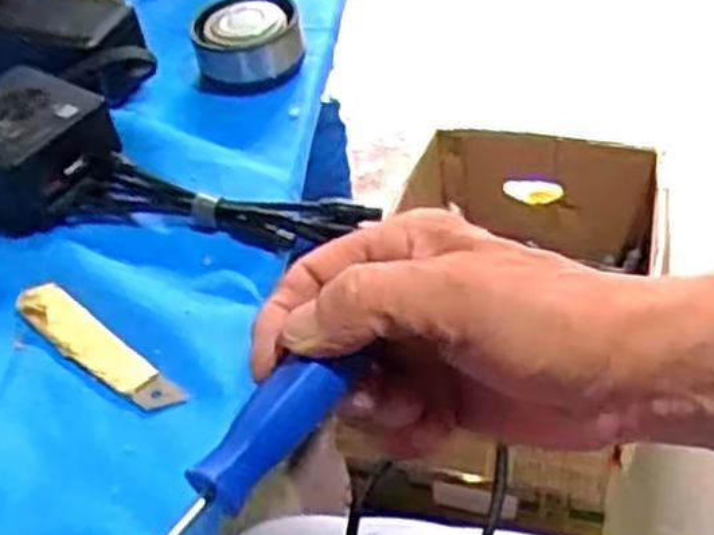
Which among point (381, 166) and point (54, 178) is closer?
point (54, 178)

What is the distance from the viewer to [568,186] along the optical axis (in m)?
1.250

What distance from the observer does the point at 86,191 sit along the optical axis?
546 mm

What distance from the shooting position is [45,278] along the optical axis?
51.1 centimetres

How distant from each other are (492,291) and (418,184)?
97.5 centimetres

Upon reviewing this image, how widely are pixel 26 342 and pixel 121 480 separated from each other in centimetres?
9.8

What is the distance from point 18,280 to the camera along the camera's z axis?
513 mm

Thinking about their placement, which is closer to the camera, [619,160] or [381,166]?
[619,160]

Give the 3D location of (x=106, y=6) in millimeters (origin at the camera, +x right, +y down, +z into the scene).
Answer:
(-152, -159, 615)

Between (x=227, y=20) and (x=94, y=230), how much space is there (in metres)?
0.172

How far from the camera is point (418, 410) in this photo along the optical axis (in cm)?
32.7

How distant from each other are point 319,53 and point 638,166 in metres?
0.672

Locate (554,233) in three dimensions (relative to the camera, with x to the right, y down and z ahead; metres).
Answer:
(0.256, -0.044, 1.306)

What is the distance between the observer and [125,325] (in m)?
0.483

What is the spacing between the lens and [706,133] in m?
1.479

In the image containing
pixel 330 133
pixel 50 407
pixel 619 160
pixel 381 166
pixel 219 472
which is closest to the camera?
pixel 219 472

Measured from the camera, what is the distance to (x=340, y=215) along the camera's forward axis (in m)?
0.523

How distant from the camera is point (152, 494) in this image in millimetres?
422

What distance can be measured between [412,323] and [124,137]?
0.326 metres

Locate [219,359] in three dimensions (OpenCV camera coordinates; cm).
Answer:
(-6.2, 4.2, 46.2)

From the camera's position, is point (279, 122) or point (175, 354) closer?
point (175, 354)

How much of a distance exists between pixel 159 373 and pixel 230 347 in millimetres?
34

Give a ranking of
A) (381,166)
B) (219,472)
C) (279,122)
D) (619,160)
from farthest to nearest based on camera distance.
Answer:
(381,166) > (619,160) > (279,122) > (219,472)
